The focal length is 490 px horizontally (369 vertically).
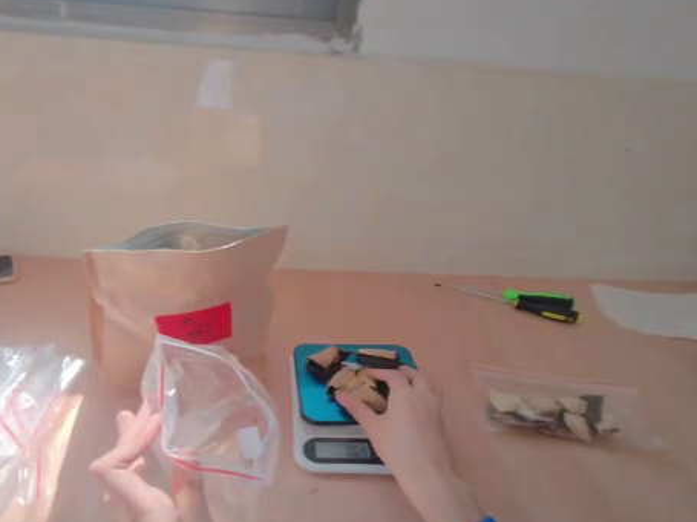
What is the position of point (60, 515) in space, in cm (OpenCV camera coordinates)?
(-21.6, 25.4, 33.0)

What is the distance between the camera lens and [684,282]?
0.817 metres

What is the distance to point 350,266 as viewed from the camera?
75.5 centimetres

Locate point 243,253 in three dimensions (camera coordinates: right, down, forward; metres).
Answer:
(-0.087, -0.008, 0.388)

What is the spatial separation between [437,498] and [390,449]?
0.051m

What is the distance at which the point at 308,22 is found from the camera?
1.737 feet

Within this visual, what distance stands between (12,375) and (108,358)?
3.53 inches

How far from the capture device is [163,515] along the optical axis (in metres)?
0.233

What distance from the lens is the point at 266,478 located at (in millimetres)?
276

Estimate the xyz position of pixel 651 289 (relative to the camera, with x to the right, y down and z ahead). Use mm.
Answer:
(454, 60, 814)

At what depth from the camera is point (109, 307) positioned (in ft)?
1.256

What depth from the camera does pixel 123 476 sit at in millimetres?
236

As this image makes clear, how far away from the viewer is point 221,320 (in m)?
0.426

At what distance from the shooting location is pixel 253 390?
300 millimetres
